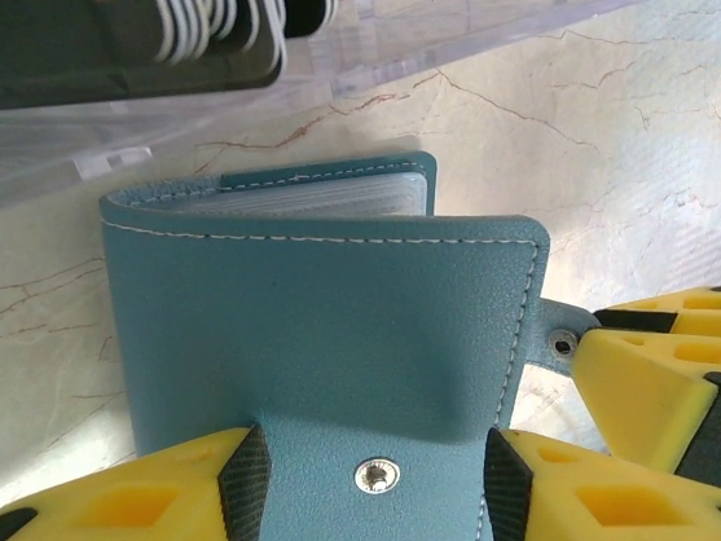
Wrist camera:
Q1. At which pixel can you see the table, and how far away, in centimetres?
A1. (638,119), 21.8 cm

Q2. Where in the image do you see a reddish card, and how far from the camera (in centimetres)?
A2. I don't see any reddish card in this image.

